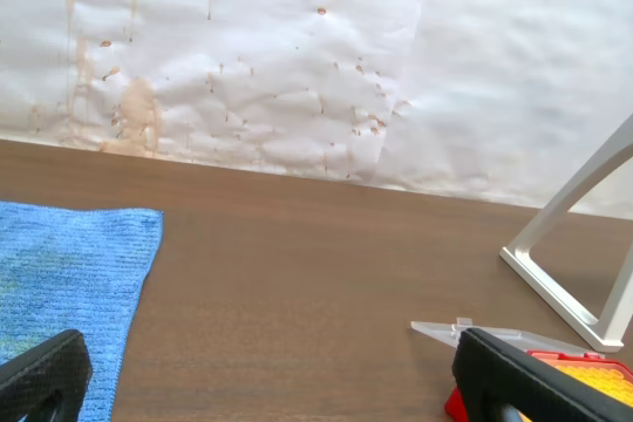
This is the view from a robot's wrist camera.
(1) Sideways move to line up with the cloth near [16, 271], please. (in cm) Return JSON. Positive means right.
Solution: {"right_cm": -23.2}
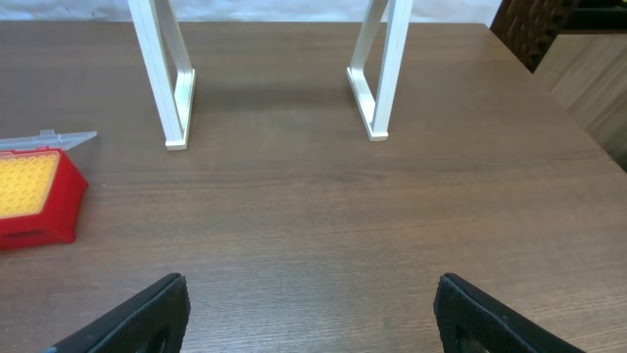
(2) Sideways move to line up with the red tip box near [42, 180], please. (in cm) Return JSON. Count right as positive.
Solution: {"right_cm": -27.4}
